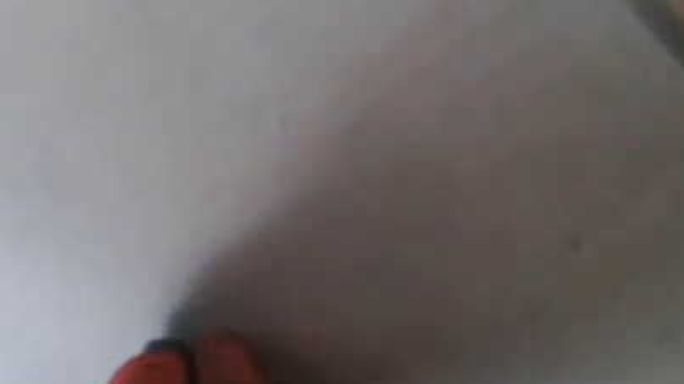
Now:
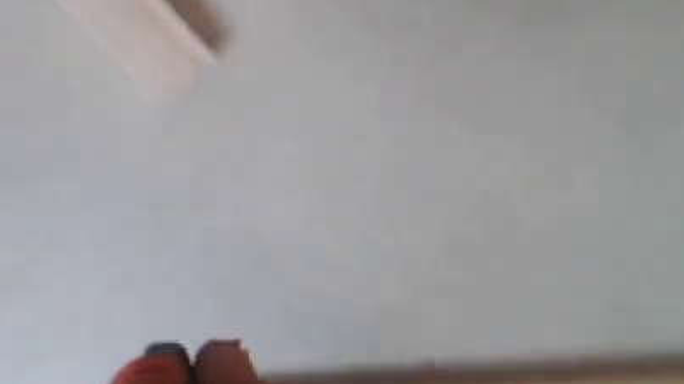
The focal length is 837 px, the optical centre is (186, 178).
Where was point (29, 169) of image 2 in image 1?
out of view
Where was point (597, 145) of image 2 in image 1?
out of view
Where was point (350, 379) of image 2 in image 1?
out of view
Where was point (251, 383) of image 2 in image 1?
on the gripper
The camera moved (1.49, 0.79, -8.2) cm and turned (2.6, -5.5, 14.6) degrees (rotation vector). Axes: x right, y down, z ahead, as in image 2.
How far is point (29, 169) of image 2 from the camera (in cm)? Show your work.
Same point in image 1: out of view, so can't triangulate
Estimated depth ≈ 19.9 cm
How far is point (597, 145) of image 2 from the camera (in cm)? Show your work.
Same point in image 1: out of view, so can't triangulate
Estimated depth ≈ 17.8 cm
